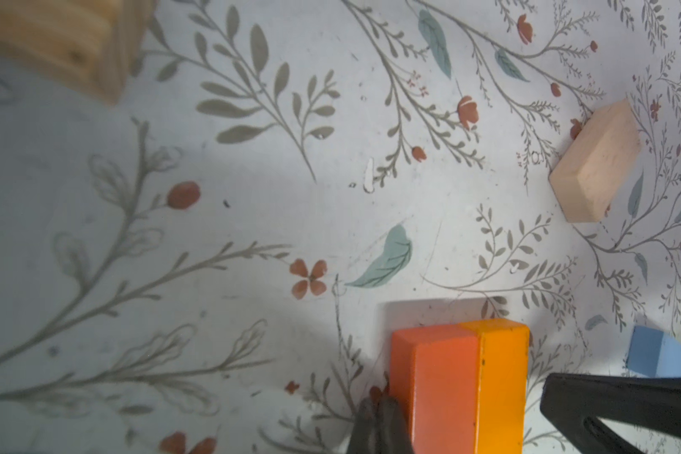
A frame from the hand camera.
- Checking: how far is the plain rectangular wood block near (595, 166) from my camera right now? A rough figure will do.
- 14 cm
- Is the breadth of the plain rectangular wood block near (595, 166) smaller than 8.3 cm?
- yes
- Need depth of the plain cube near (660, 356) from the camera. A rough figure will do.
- 18 cm
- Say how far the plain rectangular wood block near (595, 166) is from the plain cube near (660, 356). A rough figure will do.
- 13 cm
